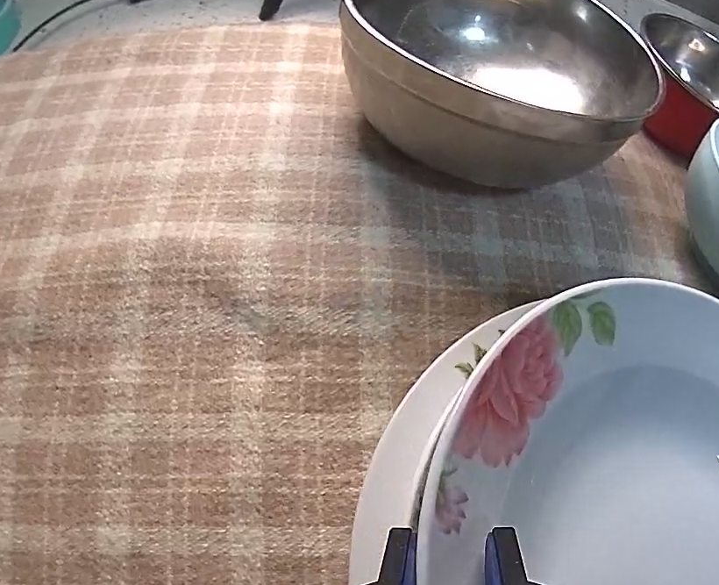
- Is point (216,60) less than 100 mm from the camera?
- no
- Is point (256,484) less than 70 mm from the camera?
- no
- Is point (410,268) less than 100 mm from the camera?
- no
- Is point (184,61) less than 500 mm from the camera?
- yes
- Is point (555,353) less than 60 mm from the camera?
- no
